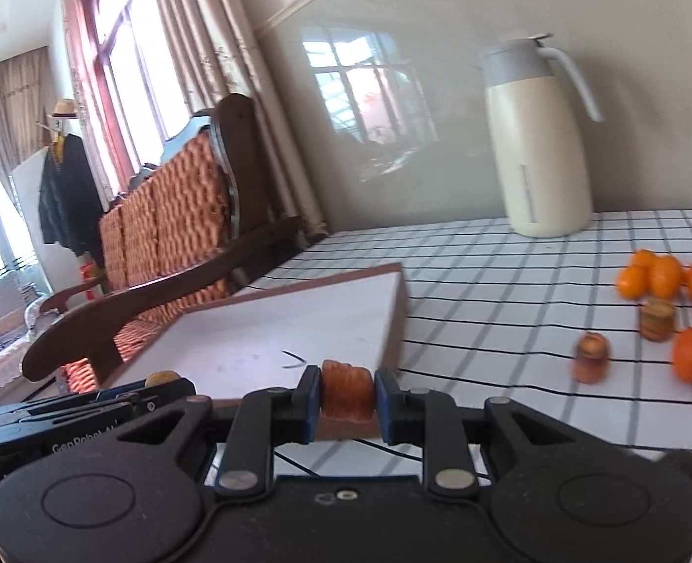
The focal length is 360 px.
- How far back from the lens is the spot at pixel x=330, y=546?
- about 4.2 centimeters
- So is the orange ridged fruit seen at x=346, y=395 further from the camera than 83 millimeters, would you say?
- yes
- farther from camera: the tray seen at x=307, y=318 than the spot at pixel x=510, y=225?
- no
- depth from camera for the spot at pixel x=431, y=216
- about 71.1 centimeters
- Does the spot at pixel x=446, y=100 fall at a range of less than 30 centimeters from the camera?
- no
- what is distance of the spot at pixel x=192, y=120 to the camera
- about 89.6 centimeters
